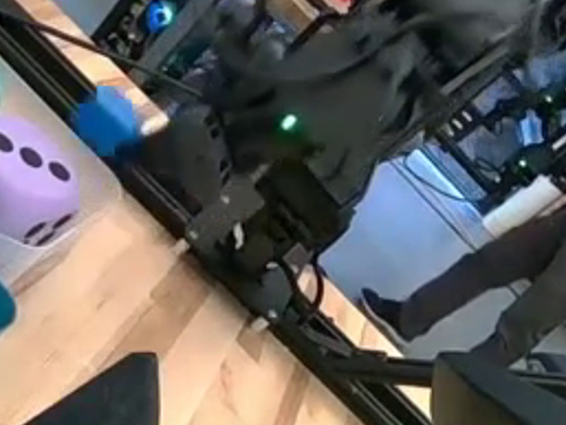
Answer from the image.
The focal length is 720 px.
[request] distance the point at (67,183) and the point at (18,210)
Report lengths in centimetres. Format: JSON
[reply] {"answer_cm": 4.6}
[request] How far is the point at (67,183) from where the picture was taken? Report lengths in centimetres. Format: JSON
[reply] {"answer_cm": 47.8}
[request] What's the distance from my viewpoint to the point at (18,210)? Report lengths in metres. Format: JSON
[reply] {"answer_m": 0.440}
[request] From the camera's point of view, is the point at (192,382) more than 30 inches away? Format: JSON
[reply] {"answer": false}
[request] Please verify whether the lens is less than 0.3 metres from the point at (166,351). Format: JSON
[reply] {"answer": false}
